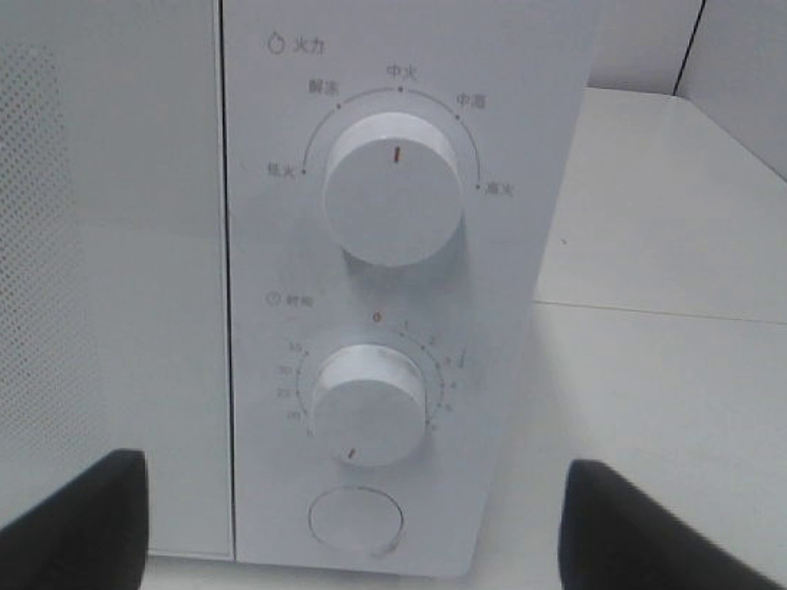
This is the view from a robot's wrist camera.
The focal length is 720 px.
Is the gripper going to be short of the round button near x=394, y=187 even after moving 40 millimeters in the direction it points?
Yes.
